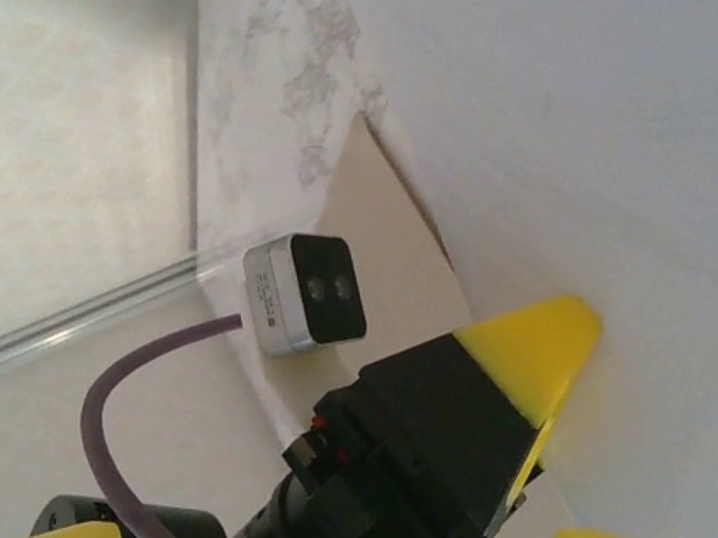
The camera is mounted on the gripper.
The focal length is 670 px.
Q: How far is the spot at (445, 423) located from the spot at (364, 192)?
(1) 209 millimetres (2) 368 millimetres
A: (1) 209 millimetres
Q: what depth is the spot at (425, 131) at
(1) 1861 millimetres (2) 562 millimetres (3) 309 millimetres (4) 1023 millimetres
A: (3) 309 millimetres
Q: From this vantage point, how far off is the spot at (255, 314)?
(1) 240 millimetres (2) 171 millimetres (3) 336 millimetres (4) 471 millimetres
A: (1) 240 millimetres
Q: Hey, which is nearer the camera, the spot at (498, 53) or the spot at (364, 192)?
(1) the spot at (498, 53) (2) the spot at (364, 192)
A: (1) the spot at (498, 53)
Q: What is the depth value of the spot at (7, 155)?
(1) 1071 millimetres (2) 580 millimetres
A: (2) 580 millimetres
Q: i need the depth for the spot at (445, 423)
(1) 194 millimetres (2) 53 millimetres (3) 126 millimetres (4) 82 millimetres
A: (1) 194 millimetres
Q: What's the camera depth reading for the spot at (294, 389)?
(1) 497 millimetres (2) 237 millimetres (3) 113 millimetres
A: (2) 237 millimetres
